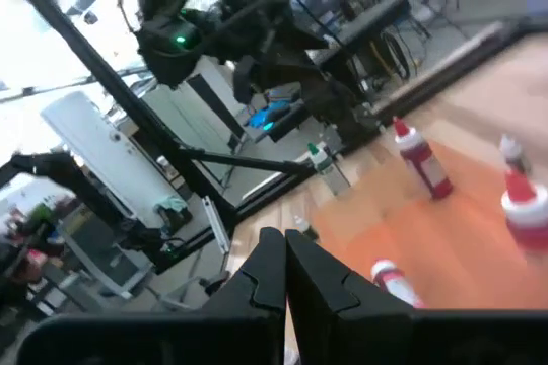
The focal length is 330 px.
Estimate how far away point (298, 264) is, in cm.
8.1
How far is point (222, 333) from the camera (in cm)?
3.5
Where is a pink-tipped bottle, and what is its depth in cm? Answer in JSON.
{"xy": [538, 218], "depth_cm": 21.5}
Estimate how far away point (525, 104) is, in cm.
46.5
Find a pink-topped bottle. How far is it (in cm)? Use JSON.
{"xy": [416, 152], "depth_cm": 38.9}
